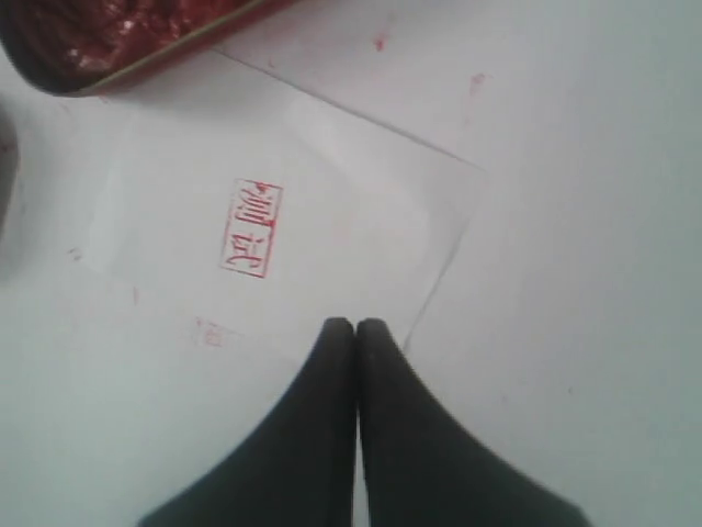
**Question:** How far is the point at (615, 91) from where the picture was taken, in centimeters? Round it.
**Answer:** Looks like 20 centimeters.

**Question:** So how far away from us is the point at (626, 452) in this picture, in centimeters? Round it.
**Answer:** Around 22 centimeters.

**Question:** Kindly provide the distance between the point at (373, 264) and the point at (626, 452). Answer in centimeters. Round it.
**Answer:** Close to 13 centimeters.

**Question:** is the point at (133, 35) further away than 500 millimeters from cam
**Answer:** nope

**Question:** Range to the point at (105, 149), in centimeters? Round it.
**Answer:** The camera is 22 centimeters from the point at (105, 149).

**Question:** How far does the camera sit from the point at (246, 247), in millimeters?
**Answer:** Estimated at 225 millimeters.

